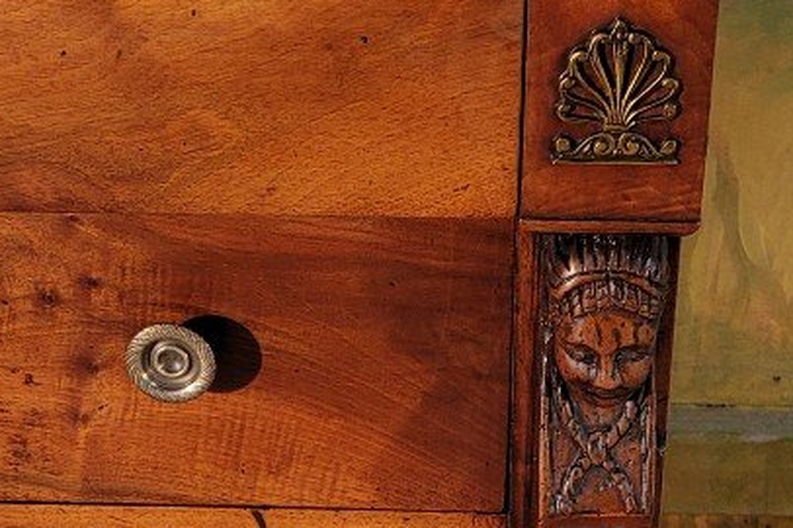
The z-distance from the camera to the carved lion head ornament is 5 feet.
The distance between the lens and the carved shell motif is 4 feet.
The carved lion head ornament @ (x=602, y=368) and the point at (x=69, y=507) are 1 foot apart.
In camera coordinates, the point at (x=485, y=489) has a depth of 5 feet.
